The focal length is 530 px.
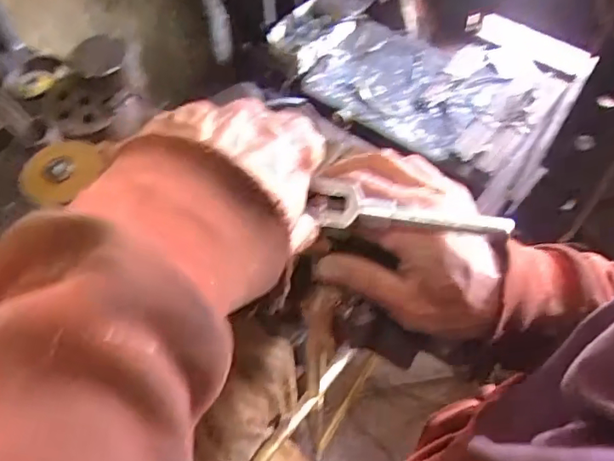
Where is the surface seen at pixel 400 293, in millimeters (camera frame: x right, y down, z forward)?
(56, 38, 323)

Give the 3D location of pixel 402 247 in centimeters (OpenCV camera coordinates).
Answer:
(5.4, 0.9, 30.6)

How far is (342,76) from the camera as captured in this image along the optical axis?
1415 millimetres

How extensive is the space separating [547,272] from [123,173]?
0.878 ft

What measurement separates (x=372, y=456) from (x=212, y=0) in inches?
47.45

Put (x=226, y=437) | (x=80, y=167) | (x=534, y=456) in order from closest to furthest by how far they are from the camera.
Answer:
1. (x=534, y=456)
2. (x=226, y=437)
3. (x=80, y=167)

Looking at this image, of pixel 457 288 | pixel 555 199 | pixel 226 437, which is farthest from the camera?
pixel 555 199

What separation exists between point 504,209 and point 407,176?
87.8 centimetres

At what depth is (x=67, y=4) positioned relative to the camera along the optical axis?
3.759 feet

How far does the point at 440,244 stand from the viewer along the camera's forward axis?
11.79 inches

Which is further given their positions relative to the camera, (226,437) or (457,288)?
(226,437)

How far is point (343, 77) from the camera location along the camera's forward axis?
141.3cm

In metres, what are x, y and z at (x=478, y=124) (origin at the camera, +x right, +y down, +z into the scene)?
(0.405, -0.250, 1.284)

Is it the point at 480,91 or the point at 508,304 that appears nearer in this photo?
the point at 508,304

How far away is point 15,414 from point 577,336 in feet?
0.964

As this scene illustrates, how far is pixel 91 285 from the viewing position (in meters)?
0.138

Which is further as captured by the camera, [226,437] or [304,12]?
[304,12]

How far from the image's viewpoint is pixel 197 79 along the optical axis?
154.1cm

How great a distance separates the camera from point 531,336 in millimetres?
335

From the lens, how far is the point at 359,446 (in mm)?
1282

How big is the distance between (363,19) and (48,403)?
1.442m

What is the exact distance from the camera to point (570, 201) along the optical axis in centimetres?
116.6

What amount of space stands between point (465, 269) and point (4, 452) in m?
0.250
